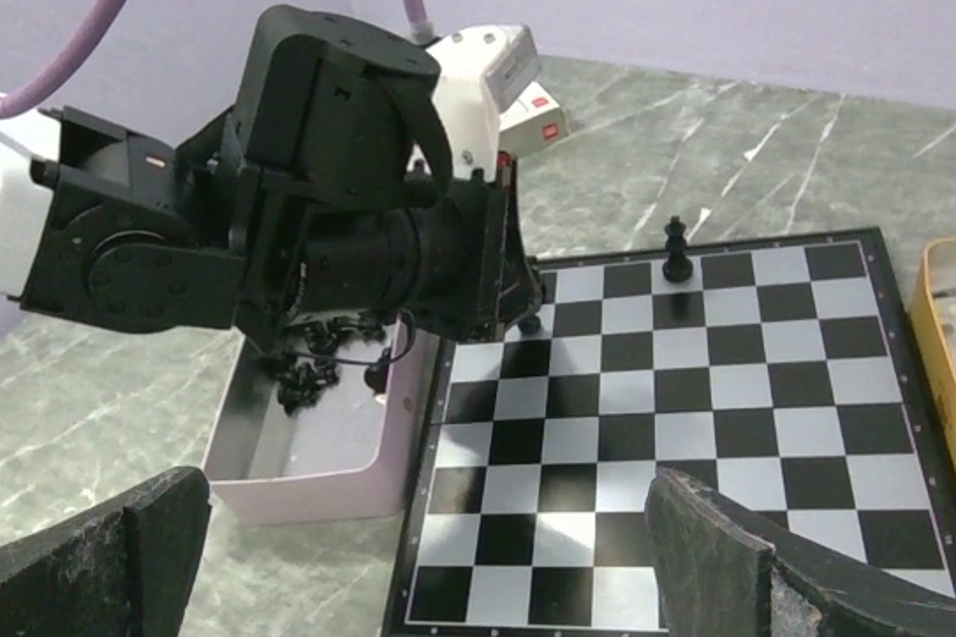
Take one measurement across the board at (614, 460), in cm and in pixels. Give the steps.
Physical size ≈ 27.9 cm
Edges: (416, 479), (938, 429)
Size in pixels = sqrt((938 - 416)^2 + (479 - 429)^2) = 524 px
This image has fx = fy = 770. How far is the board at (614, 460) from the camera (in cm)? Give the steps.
Depth = focal length * physical size / size in pixels = 770 * 27.9 / 524 = 41.0 cm
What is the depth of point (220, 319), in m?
0.311
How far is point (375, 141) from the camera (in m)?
0.302
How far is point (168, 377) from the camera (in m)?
0.599
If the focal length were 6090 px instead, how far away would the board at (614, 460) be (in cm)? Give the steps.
Depth = focal length * physical size / size in pixels = 6090 * 27.9 / 524 = 324.3 cm
